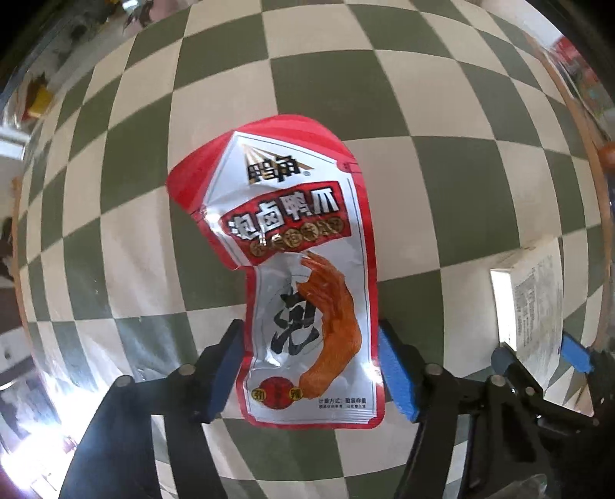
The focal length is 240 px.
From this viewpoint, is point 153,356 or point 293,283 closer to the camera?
point 293,283

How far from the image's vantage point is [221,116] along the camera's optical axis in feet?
0.415

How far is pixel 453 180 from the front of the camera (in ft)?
0.417

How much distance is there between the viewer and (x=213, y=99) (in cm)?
12.6

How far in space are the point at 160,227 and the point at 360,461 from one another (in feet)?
0.755

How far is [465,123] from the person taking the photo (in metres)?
0.125

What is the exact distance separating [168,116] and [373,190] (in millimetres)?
158

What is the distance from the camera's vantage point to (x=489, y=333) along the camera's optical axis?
0.133 meters

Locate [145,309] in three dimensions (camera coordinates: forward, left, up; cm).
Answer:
(13.5, 11.6, -3.4)

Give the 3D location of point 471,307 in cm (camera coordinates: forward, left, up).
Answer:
(13.3, -11.0, -3.1)

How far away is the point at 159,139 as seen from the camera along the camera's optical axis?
13.1 cm

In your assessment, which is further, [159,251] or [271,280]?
[159,251]

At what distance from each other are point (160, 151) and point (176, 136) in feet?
0.052

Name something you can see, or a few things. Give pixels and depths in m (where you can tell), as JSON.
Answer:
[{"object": "red-and-white snack wrapper", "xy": [304, 275]}, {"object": "green-and-cream checkered floor", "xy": [441, 184], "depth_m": 0.128}]

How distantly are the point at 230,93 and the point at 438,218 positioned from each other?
0.529ft

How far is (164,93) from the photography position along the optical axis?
12.8cm

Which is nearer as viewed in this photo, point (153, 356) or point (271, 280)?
point (271, 280)

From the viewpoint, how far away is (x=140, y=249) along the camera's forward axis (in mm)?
135
